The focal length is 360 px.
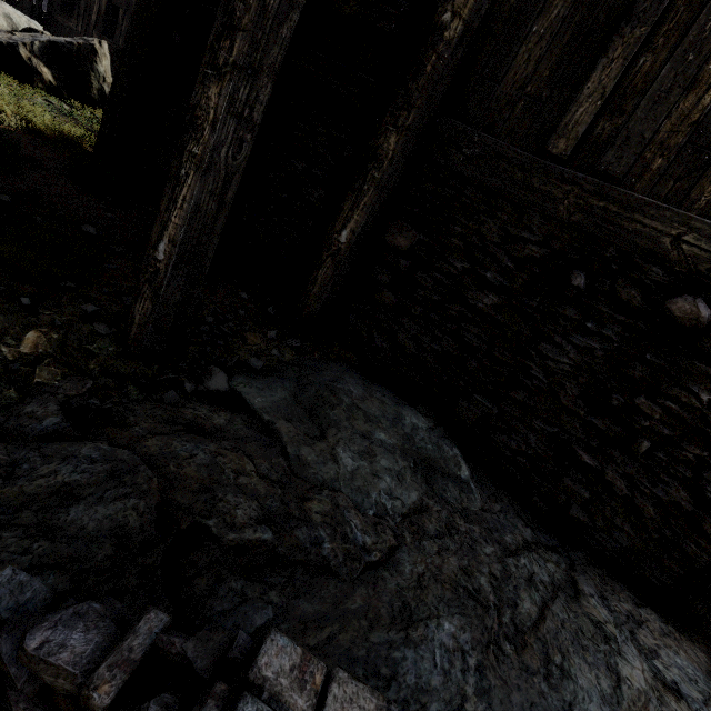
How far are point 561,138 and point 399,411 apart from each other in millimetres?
2969

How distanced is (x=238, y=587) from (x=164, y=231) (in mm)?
2326

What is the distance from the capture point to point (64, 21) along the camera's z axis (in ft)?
39.5

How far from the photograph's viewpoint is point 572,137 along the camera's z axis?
3203 millimetres

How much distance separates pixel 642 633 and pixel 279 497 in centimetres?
323

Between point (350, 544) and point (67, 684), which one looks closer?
point (67, 684)

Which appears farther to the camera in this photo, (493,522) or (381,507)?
(493,522)

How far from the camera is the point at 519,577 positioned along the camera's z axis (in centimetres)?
280

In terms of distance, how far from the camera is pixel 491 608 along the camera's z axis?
244 cm

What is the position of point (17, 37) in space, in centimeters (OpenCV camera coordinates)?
(-695, -654, 731)

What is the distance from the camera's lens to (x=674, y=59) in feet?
9.41

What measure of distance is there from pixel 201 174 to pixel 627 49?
363cm

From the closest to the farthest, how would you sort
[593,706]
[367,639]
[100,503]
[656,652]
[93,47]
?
[100,503], [367,639], [593,706], [656,652], [93,47]

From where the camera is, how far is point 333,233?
411cm

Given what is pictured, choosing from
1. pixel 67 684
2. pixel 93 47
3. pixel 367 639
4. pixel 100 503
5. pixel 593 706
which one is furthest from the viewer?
pixel 93 47

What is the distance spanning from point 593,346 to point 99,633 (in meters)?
3.97

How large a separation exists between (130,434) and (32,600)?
1.13 meters

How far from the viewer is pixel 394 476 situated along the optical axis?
9.98 ft

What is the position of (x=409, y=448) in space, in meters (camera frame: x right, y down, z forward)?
(0.51, 0.88, 3.38)

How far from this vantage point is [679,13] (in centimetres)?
286

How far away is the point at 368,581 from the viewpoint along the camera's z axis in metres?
2.20

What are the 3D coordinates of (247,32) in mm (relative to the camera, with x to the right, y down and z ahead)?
(-639, -1903, 2096)
